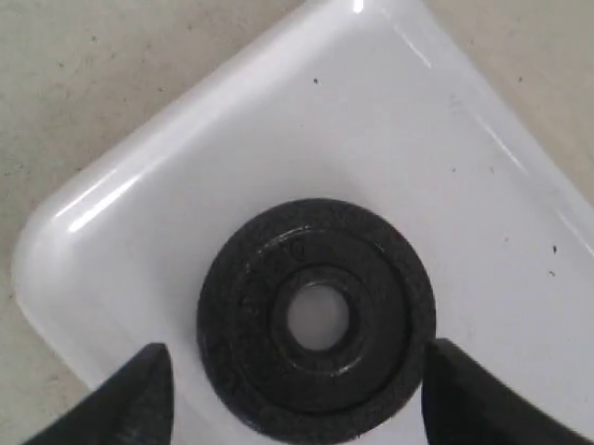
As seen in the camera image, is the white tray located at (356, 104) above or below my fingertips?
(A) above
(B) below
A
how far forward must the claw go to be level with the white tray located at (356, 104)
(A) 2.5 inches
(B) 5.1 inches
B
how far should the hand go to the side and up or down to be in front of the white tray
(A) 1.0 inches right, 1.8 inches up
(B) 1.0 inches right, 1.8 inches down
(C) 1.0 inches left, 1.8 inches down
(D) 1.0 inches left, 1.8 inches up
A
